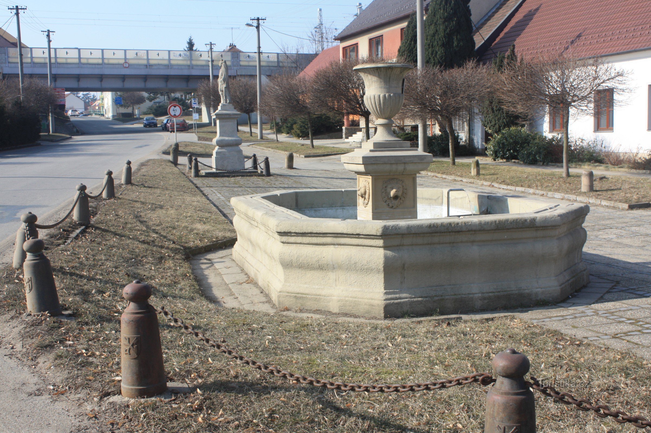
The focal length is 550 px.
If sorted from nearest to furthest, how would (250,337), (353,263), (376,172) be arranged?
(250,337) → (353,263) → (376,172)

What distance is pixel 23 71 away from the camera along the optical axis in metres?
52.2

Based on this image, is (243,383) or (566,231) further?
(566,231)

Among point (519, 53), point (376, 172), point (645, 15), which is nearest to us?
point (376, 172)

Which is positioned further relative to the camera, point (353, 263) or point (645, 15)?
point (645, 15)

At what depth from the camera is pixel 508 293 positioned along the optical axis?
578cm

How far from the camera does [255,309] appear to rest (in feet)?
20.3

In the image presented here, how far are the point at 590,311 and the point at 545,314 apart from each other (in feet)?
1.56

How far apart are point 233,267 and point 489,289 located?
12.8 feet

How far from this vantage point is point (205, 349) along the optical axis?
431cm

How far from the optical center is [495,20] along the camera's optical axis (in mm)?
29109

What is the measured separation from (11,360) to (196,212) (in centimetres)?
751

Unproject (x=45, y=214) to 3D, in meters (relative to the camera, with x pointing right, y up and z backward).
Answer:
(-5.67, 0.04, -11.09)

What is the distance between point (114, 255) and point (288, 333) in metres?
3.74

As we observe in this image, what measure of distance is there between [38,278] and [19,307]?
561 millimetres

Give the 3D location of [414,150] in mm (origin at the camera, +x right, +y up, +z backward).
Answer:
(1205, 898, -7422)

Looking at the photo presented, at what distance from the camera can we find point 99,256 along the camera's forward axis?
730 centimetres

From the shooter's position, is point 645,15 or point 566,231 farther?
point 645,15

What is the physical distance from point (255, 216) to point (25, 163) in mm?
21411

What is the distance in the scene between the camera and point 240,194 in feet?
52.8

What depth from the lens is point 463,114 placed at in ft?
75.8

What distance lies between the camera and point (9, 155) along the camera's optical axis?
29.6 m

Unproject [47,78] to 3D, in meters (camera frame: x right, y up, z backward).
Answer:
(-29.80, 14.77, -58.69)
